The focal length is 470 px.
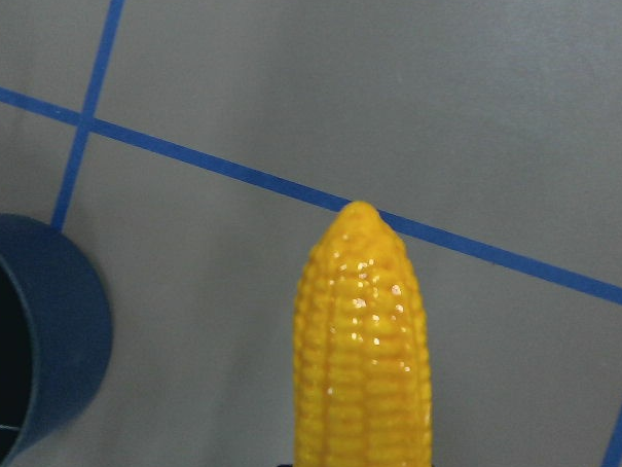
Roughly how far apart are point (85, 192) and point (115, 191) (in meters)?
0.02

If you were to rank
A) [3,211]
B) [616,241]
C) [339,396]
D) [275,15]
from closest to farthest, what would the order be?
[339,396]
[616,241]
[275,15]
[3,211]

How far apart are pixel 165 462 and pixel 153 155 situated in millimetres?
216

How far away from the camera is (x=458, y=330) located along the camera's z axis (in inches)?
11.85

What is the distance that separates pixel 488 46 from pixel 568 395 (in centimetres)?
22.2

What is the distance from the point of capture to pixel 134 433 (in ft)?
1.11

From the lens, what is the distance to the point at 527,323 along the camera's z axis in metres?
0.29

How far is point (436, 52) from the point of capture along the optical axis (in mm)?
302

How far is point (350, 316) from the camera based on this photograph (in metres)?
0.13

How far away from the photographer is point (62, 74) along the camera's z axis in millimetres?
342

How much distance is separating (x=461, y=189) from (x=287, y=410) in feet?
0.61

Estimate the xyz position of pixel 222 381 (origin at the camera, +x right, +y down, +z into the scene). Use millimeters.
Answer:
(-61, 102, 327)

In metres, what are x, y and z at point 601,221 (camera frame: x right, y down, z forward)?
(0.177, -0.007, 0.288)

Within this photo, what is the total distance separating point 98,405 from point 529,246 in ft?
1.03

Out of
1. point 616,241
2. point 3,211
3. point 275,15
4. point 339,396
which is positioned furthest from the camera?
point 3,211

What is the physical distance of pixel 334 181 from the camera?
31.4cm

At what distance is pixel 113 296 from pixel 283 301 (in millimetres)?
123

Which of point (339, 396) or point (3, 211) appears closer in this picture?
point (339, 396)

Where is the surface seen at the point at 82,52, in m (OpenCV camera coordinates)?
(-0.163, -0.129, 0.339)

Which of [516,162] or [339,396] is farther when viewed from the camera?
[516,162]

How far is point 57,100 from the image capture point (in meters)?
0.34

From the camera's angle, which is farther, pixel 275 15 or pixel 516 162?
pixel 275 15

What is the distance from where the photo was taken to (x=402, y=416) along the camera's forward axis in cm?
12.8
